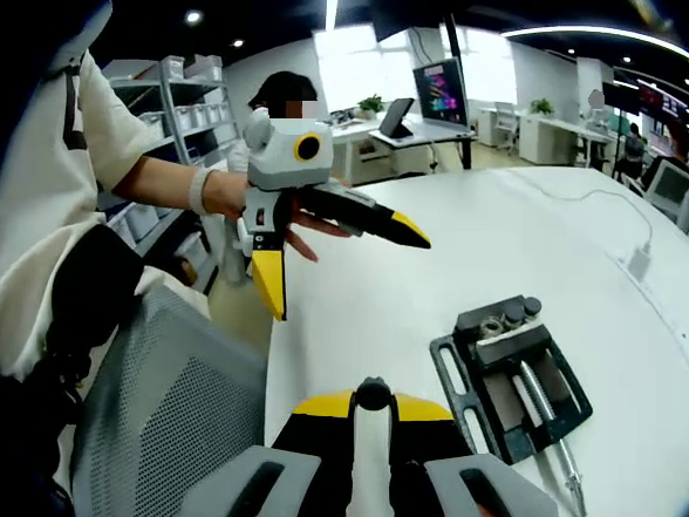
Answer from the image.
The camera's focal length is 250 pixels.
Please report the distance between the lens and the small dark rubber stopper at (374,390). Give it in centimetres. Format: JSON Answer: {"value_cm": 11.2}
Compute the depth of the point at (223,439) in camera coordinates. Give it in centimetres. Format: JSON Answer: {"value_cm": 18.1}
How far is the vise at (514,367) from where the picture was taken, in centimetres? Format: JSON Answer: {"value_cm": 16.2}
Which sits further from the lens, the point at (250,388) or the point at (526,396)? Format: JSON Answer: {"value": "point at (250,388)"}
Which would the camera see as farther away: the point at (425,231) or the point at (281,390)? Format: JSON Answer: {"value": "point at (425,231)"}
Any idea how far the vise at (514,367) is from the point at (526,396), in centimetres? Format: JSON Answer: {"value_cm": 3.9}
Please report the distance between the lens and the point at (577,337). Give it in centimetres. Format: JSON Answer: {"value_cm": 18.1}
